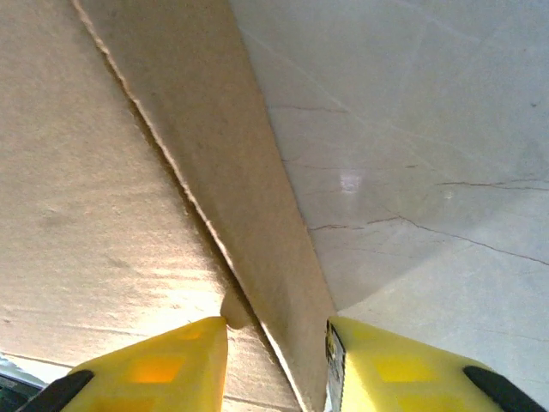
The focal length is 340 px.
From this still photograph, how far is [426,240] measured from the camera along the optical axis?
103 mm

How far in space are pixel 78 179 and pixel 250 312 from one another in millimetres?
55

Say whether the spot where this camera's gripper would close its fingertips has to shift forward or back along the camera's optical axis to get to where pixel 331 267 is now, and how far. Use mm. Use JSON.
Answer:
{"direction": "forward", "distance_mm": 30}

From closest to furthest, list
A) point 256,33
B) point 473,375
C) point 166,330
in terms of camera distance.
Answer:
1. point 473,375
2. point 256,33
3. point 166,330

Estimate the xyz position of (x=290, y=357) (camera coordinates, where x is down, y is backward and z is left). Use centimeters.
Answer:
(4.5, -10.0, -0.6)

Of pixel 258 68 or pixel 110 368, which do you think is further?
pixel 258 68

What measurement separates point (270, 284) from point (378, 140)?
0.159ft

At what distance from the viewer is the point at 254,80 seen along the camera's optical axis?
9.0cm

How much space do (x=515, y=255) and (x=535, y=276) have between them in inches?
0.39

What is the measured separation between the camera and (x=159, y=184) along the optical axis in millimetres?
72

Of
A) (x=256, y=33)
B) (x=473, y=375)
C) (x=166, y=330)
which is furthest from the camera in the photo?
(x=166, y=330)

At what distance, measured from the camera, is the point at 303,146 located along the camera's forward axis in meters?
0.098

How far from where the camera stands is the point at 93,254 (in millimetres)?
103

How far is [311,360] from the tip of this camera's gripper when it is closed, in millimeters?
28

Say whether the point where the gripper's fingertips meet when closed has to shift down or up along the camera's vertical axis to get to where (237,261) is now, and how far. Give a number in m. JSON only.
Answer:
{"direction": "up", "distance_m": 0.022}

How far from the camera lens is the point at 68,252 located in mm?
109

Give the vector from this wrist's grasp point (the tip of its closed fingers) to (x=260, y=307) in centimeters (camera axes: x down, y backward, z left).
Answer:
(-0.9, 0.4, 0.4)

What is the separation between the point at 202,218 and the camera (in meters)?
0.075

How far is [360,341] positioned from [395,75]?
2.43 inches

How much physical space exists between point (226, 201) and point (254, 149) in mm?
19

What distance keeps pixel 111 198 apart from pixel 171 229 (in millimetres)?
18

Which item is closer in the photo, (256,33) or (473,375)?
(473,375)

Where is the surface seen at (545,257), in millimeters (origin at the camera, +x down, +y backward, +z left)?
(14, -93, -77)

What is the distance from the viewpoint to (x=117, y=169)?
0.075 metres

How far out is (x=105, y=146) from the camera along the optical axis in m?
0.072

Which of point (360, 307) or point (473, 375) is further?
point (360, 307)

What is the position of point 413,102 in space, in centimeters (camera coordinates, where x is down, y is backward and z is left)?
(-2.5, -8.1, -3.5)
